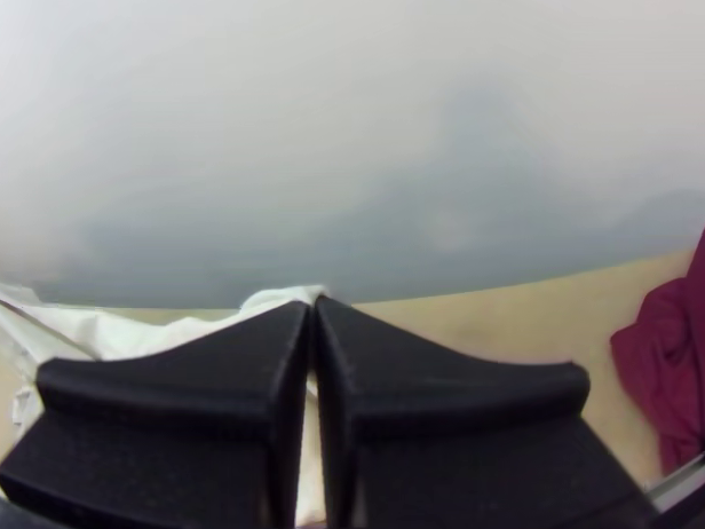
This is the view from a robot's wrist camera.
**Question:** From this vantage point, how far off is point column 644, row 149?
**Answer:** 33.4 cm

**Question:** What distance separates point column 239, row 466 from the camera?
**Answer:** 3.8 cm

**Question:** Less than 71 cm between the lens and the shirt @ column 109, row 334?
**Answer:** Yes

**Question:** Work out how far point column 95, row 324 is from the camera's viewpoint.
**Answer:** 31.0 cm

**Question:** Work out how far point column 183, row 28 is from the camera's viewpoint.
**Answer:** 29.8 cm

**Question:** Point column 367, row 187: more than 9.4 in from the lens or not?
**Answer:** Yes

